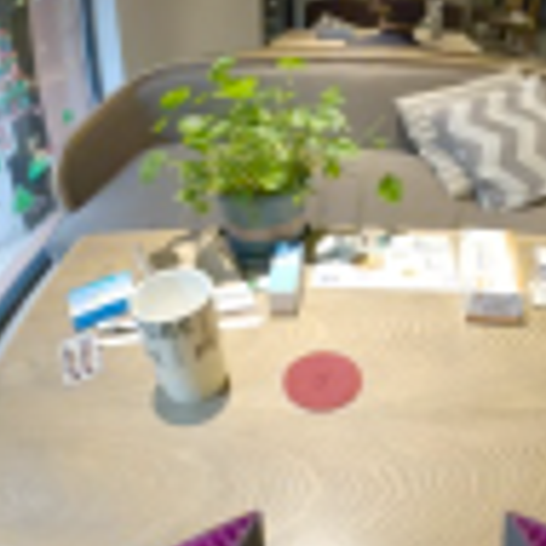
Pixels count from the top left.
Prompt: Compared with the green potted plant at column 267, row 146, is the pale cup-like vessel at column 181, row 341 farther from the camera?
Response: nope

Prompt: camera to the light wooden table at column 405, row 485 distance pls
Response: Roughly 44.1 centimeters.

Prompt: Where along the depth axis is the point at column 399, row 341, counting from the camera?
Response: The depth is 60.7 centimeters.

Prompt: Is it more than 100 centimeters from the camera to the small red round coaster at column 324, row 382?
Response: nope

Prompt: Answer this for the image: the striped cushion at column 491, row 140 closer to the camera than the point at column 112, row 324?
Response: nope

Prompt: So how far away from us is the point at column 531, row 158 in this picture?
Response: Roughly 128.8 centimeters from the viewpoint.

